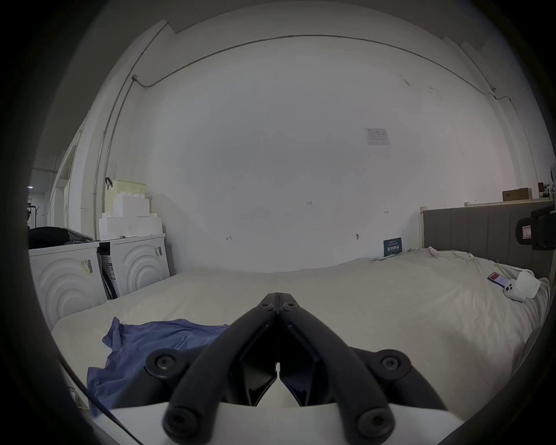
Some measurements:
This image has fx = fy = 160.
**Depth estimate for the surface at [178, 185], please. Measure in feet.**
Looks like 4.3 feet.

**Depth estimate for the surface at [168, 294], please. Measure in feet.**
Looks like 2.3 feet.

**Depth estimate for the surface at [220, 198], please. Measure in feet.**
Looks like 4.1 feet.

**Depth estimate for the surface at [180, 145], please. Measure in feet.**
Looks like 4.3 feet.

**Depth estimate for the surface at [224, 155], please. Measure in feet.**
Looks like 4.1 feet.

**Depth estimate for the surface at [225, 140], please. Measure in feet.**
Looks like 4.1 feet.

